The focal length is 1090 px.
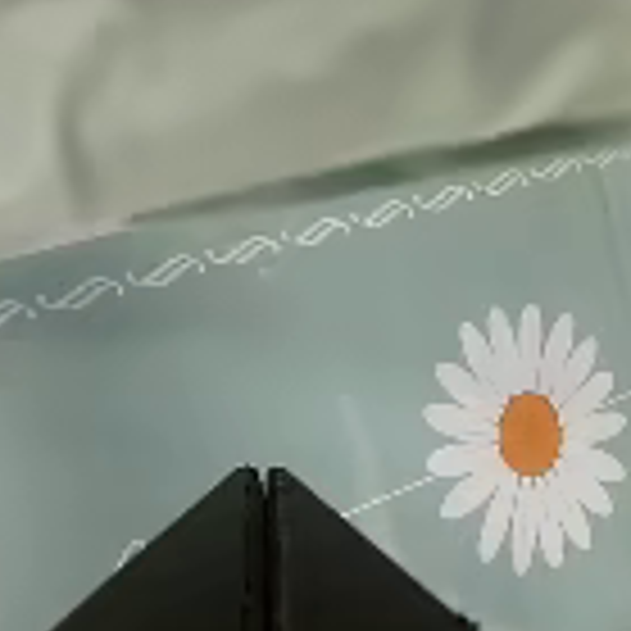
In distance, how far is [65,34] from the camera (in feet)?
1.29

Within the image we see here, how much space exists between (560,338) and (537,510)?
3.16 inches

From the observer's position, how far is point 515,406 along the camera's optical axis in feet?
1.61

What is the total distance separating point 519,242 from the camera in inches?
19.69

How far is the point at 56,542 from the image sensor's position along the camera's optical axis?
37.4 centimetres

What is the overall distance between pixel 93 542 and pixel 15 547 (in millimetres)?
28

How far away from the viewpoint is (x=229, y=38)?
1.405 feet

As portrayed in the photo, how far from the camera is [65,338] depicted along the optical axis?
38.3 centimetres

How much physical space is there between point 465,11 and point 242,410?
0.21 meters

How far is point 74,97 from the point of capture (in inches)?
15.44

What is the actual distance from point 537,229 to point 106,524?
9.58 inches

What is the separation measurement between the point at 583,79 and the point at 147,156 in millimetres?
235

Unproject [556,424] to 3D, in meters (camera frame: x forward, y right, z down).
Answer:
(0.502, 0.110, 0.050)

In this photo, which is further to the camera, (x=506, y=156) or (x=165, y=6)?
(x=506, y=156)

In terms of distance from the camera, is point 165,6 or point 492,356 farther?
point 492,356

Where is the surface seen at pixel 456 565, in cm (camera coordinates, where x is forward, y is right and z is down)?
(46.4, 6.0, 10.6)

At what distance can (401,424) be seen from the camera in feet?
1.50

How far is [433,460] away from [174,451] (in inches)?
4.72

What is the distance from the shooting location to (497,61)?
19.77 inches

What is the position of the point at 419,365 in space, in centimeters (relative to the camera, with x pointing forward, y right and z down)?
(46.4, 4.4, 2.1)
